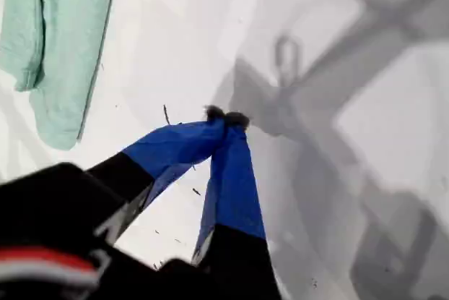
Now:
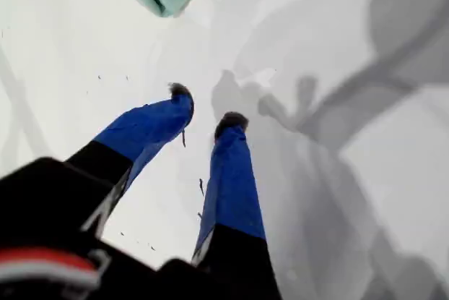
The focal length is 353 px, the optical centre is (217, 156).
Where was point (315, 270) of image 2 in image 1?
[310, 227]
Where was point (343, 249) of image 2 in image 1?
[332, 199]
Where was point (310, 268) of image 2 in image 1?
[305, 225]
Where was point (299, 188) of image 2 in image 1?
[281, 145]
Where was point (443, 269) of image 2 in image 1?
[434, 199]
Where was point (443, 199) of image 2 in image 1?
[422, 126]
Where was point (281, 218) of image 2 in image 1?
[269, 180]
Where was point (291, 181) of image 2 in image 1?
[272, 140]
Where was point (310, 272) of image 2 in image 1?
[305, 229]
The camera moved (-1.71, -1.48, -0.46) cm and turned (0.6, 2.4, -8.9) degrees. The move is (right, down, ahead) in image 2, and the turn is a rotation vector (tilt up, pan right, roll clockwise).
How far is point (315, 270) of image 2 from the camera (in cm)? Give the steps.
Match in image 1: (310, 227)
Lens distortion: small
Without the rotation = (310, 227) rotated by (-0.6, -2.4, 8.9) degrees = (282, 242)
Shift in x = 282 - 315 = -33 px
Pixels from centre = 282 - 217 = 65 px
Depth = (focal length * move right - pixels from centre * move ahead) / shift = (353 * (-1.71) - 65 * (-0.46)) / (-33) = (-603.63 - (-29.9)) / (-33) = -573.73 / (-33) = 17.4 cm
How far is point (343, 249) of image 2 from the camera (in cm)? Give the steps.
Match in image 1: (332, 199)
Lens distortion: small
Without the rotation = (332, 199) rotated by (-0.6, -2.4, 8.9) degrees = (308, 218)
Shift in x = 308 - 343 = -35 px
Pixels from centre = 308 - 217 = 91 px
Depth = (focal length * move right - pixels from centre * move ahead) / shift = (353 * (-1.71) - 91 * (-0.46)) / (-35) = (-603.63 - (-41.86)) / (-35) = -561.77 / (-35) = 16.1 cm
